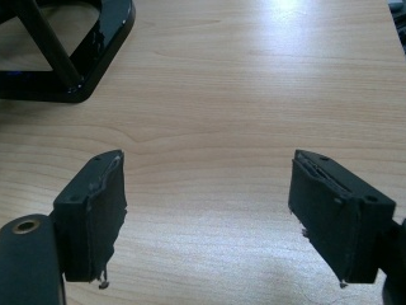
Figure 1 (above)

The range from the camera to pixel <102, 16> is 301 mm.
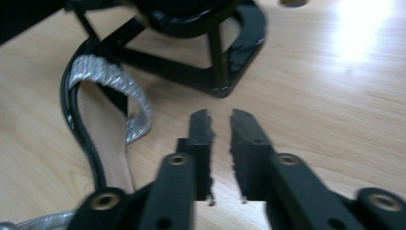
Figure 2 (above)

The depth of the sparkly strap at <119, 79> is 197 mm.
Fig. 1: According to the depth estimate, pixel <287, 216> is 164 mm from the camera.
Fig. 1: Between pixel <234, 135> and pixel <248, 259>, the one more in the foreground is pixel <248, 259>.
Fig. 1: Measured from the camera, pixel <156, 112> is 223 mm away.
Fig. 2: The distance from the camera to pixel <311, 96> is 237 mm.
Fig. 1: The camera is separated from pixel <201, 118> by 214 mm.
